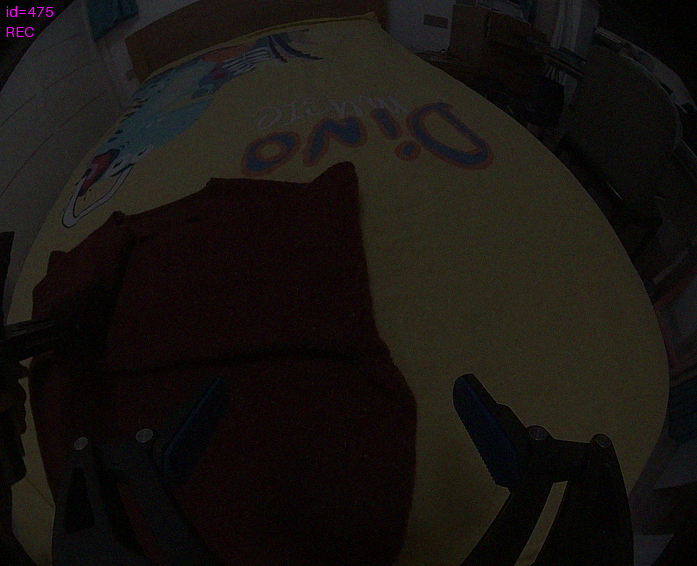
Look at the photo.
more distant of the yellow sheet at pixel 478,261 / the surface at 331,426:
yellow sheet at pixel 478,261
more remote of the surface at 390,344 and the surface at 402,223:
surface at 402,223
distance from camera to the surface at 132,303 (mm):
227
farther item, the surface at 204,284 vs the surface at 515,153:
surface at 515,153
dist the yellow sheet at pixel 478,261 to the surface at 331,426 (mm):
193
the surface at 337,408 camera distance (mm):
179
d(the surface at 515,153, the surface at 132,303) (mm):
573
